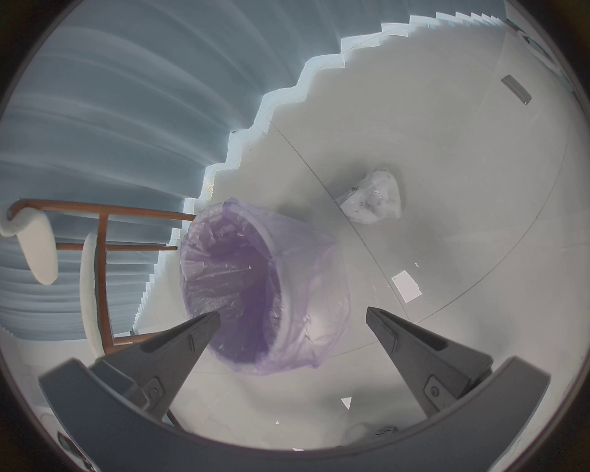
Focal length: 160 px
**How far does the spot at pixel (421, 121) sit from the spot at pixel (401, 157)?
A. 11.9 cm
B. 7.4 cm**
A.

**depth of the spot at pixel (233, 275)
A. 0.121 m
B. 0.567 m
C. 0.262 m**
C.

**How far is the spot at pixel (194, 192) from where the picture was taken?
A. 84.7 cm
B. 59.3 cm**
B.

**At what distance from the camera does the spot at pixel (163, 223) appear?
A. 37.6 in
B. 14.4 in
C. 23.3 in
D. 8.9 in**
C.

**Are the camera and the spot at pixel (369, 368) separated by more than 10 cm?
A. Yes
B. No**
A.

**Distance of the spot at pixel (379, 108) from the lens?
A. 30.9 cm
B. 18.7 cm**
A.

